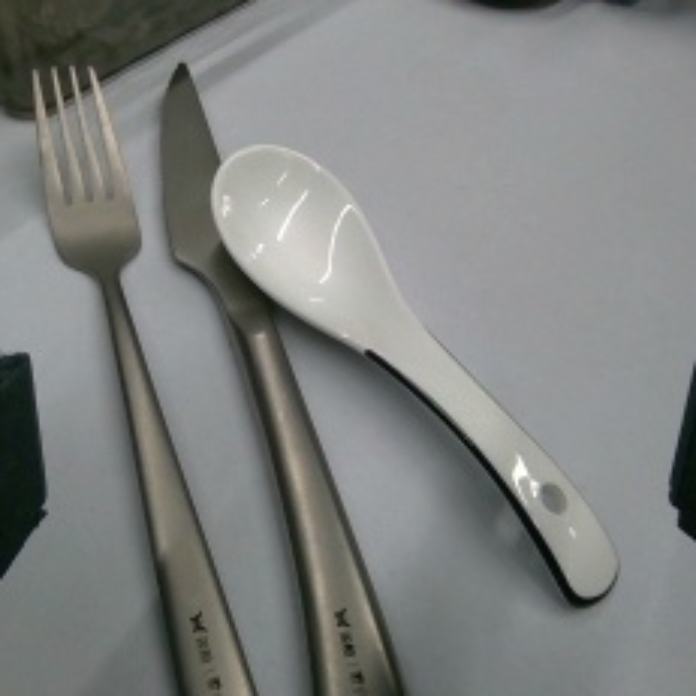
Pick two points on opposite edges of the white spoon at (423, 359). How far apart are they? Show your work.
True span ≈ 13.2 cm
Opposite edges: (227, 161), (617, 555)
Span in pixels = √((617 − 227)² + (555 − 161)²) = 554 px
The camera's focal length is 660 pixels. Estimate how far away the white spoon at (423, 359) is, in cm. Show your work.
Distance from the camera = focal length × true span / span in pixels = 660 × 13.2 / 554 = 15.7 cm
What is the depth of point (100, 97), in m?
0.197
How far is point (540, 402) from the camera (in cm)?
16.5
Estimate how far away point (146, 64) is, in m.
0.244
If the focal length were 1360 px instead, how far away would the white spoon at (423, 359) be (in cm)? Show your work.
Distance from the camera = focal length × true span / span in pixels = 1360 × 13.2 / 554 = 32.4 cm
